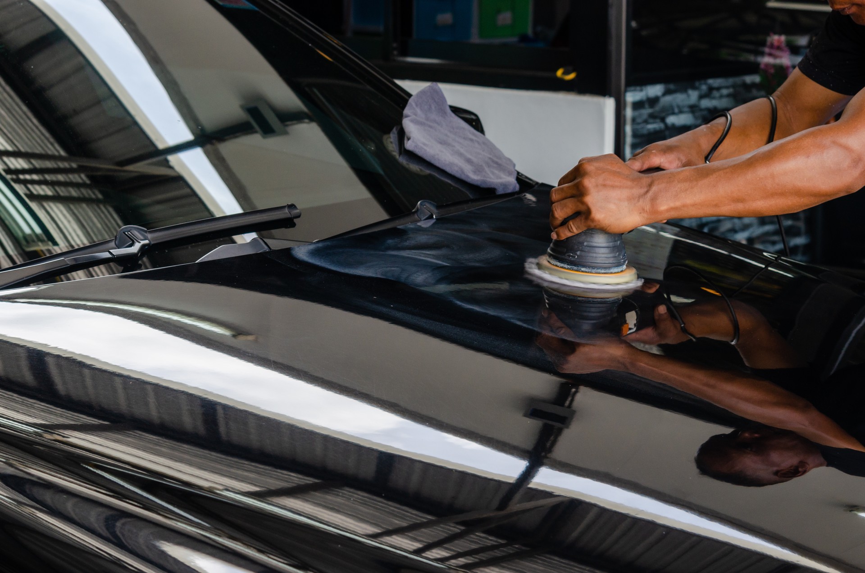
The distance from the camera to the folded cloth located at column 454, row 143 is 218 centimetres.
The estimated depth of the surface at column 190, row 339 from the camera is 157 centimetres.
The camera depth at the surface at column 667, row 425 is 148 centimetres.
Measured point to point, the folded cloth located at column 454, row 143 and the surface at column 190, row 339 are 75 centimetres apart.
The direct distance between the surface at column 561, row 439 and the surface at column 835, row 397 works out to 36 centimetres.
The distance from the camera to the surface at column 835, row 397 is 156 centimetres.
Relative to the camera, the surface at column 561, row 439 sits at a depth of 145 centimetres.
